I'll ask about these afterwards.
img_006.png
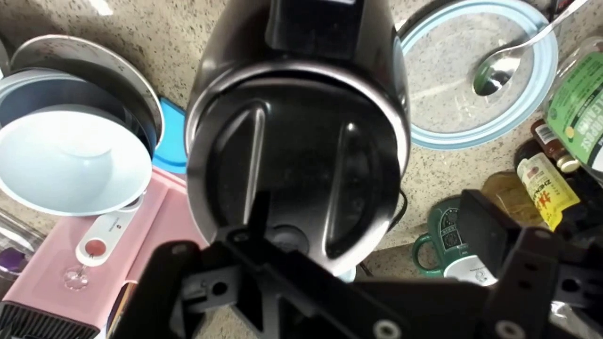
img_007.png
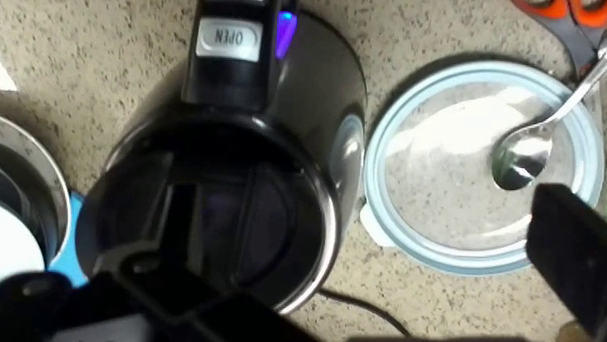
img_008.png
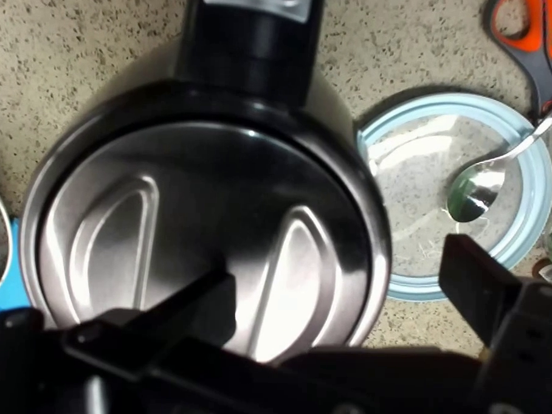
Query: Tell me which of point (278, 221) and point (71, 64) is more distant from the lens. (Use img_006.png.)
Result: point (71, 64)
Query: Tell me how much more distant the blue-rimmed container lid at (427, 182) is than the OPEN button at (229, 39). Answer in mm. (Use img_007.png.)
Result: 260 mm
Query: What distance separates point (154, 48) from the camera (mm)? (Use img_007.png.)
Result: 508 mm
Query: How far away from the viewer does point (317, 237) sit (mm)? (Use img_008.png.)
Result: 144 mm
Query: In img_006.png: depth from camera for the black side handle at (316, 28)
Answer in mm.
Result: 156 mm
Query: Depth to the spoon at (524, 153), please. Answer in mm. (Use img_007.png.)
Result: 502 mm
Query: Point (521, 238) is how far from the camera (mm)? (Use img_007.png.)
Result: 548 mm
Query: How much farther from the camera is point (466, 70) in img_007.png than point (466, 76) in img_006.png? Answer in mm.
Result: 90 mm
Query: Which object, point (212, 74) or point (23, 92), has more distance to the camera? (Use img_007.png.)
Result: point (23, 92)
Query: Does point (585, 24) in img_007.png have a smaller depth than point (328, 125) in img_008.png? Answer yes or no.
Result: no
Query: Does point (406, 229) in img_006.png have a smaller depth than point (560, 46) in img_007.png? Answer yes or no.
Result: no
